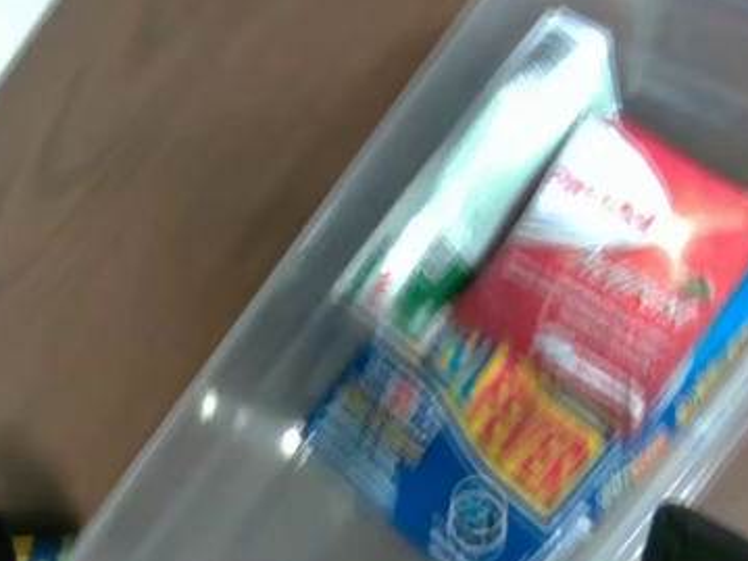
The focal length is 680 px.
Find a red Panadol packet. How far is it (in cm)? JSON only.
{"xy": [615, 270], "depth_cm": 21.2}
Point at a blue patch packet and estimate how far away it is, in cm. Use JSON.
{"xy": [496, 474], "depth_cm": 24.4}
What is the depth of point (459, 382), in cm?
25.7
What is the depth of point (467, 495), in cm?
24.6
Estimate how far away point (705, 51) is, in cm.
20.7
